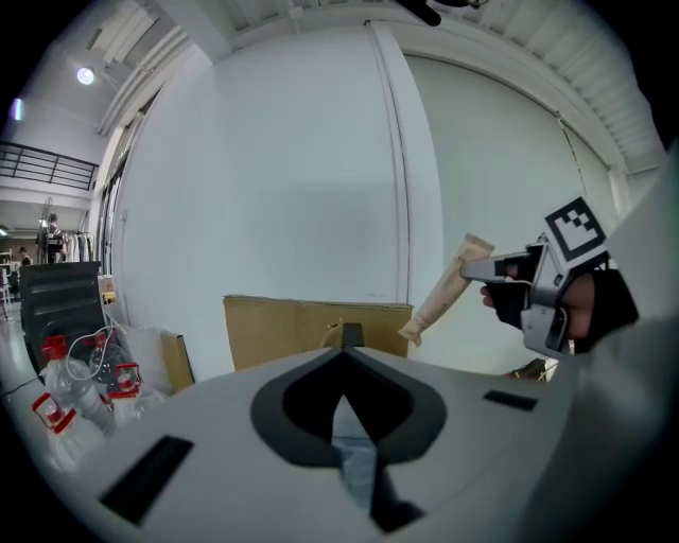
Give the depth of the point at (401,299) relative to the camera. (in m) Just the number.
0.427
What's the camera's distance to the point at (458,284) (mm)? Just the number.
213
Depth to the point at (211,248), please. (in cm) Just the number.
49.5
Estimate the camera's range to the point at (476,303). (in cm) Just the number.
57.1
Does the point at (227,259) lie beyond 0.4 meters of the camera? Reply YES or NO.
YES
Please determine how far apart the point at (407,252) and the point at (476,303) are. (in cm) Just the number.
48.5
